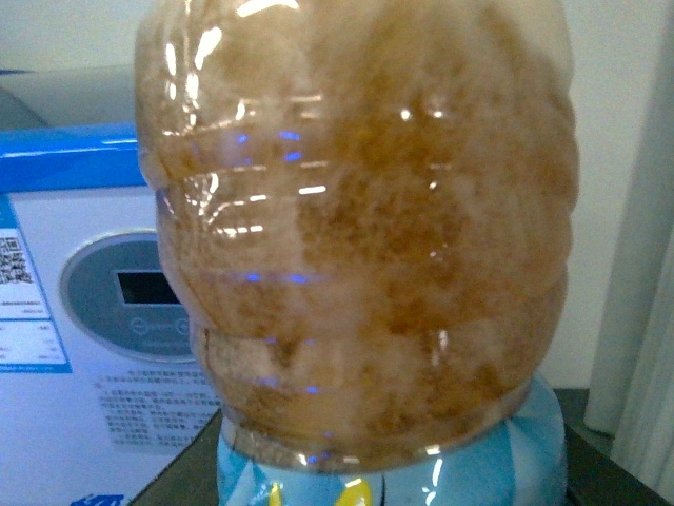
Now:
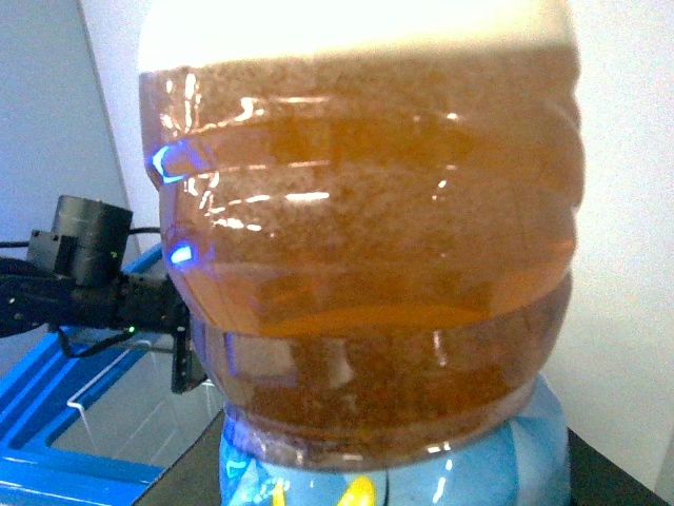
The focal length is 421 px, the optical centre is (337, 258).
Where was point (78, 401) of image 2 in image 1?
out of view
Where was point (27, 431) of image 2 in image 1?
out of view
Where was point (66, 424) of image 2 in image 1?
out of view
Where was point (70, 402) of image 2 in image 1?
out of view
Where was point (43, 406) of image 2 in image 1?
out of view
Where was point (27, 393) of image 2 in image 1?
out of view
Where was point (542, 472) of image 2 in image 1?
on the gripper
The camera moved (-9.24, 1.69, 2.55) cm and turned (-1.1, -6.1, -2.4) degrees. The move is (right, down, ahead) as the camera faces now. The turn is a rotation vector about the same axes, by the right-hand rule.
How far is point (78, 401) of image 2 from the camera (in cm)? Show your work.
In image 1: out of view, so can't triangulate
Estimated depth ≈ 55.0 cm
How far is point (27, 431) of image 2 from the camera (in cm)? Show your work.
In image 1: out of view, so can't triangulate
Estimated depth ≈ 48.4 cm
